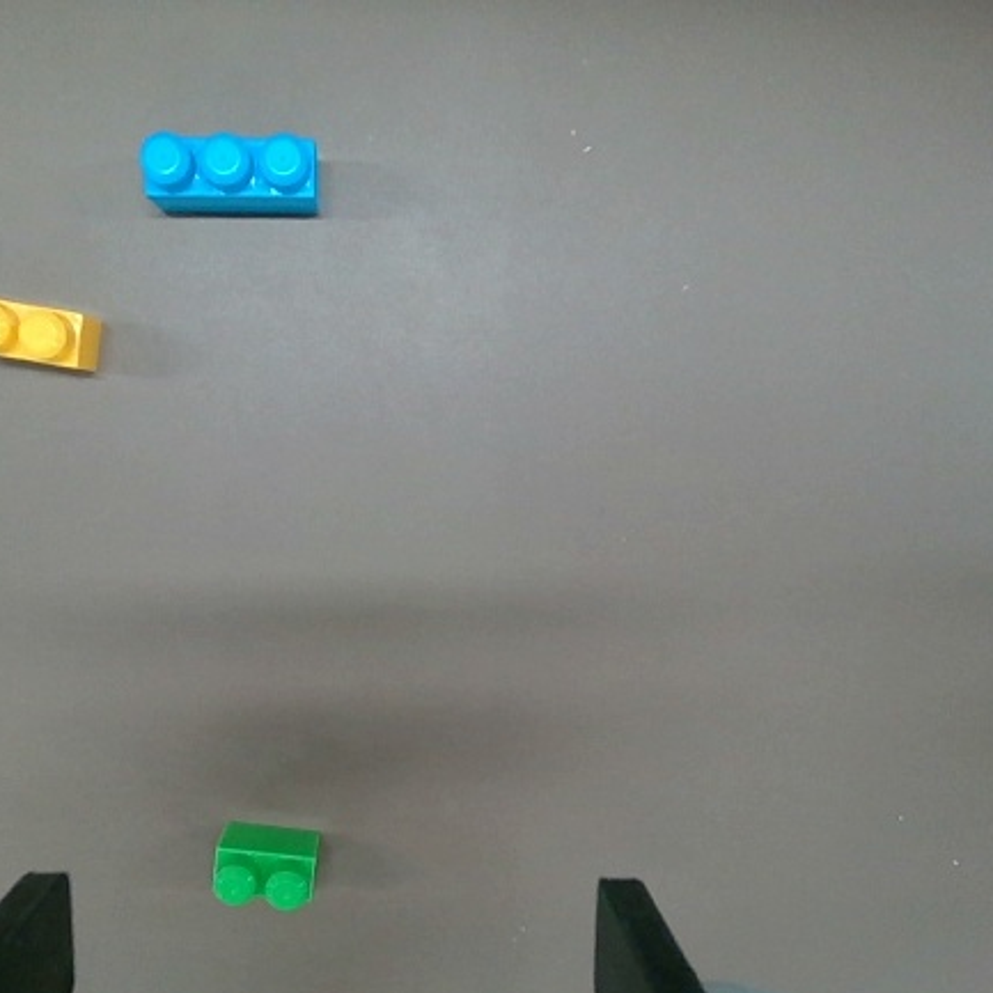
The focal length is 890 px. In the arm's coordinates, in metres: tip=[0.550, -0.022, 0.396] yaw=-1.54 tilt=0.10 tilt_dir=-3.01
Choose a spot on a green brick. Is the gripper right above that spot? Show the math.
Green brick: pixel (267, 861)
Going straight down, the gripper lands at: (371, 540)
Gap right in the picture ≈ -0.070 m
Gap up in the picture ≈ -0.197 m
Picture right, in the arm's axes = (cos(yaw), sin(yaw)) = (cos(-1.54), sin(-1.54)) = (0.031, -1.000)
Picture up, in the arm's axes = (-sin(yaw), cos(yaw)) = (1.000, 0.031)
Move = gap right × picture right + gap up × picture up = -0.070 × (0.031, -1.000) + (-0.197) × (1.000, 0.031) = (-0.199, 0.064) m
Target = tip + move = (0.550, -0.022) + (-0.199, 0.064) = (0.351, 0.042) m
Length of the move = √((-0.199)² + 0.064²) = 0.209 m
Lined up (within 0.02 m)? 0.209 ≥ 0.02, so no
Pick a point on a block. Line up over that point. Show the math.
Block: pixel (228, 173)
Going straight down, the gripper lands at: (371, 540)
Gap right in the picture ≈ -0.072 m
Gap up in the picture ≈ 0.208 m
Picture right, in the arm's axes = (cos(yaw), sin(yaw)) = (cos(-1.54), sin(-1.54)) = (0.031, -1.000)
Picture up, in the arm's axes = (-sin(yaw), cos(yaw)) = (1.000, 0.031)
Move = gap right × picture right + gap up × picture up = -0.072 × (0.031, -1.000) + 0.208 × (1.000, 0.031) = (0.206, 0.078) m
Target = tip + move = (0.550, -0.022) + (0.206, 0.078) = (0.756, 0.056) m
Length of the move = √(0.206² + 0.078²) = 0.220 m
Lined up to begin with (within 0.02 m)? 0.220 ≥ 0.02, so no
